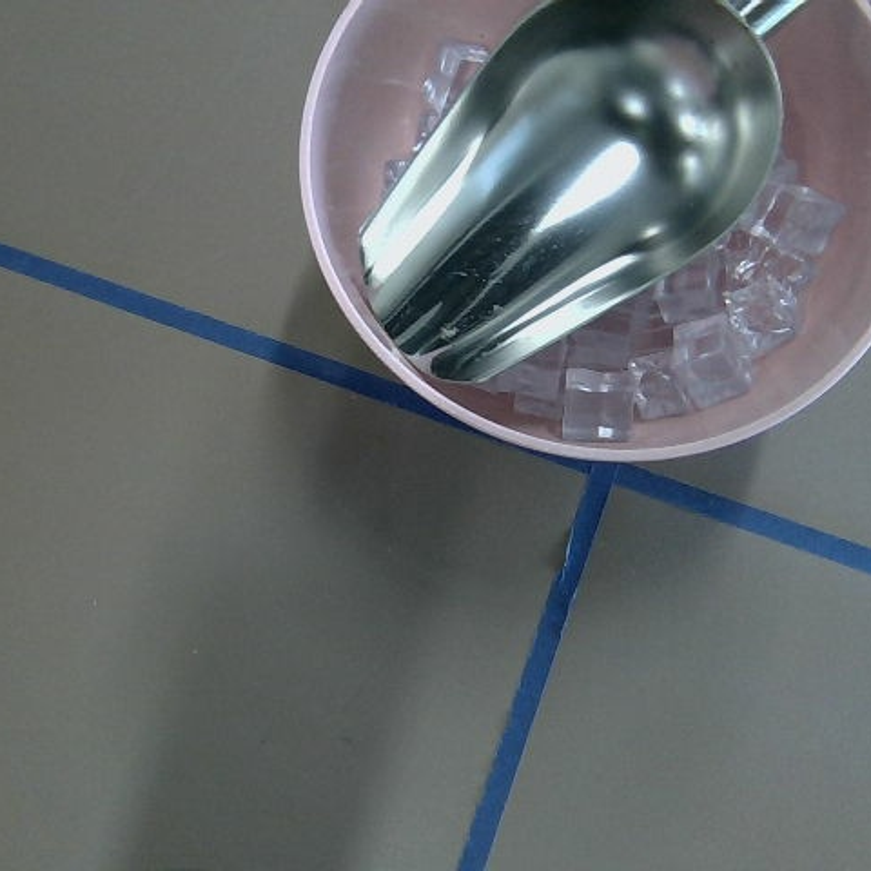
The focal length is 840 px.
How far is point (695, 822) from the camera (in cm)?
32.6
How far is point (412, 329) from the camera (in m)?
0.299
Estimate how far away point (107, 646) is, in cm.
34.3
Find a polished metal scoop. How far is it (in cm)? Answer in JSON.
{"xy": [612, 140], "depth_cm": 28.4}
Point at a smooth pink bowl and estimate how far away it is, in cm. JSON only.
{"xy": [853, 135], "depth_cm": 29.4}
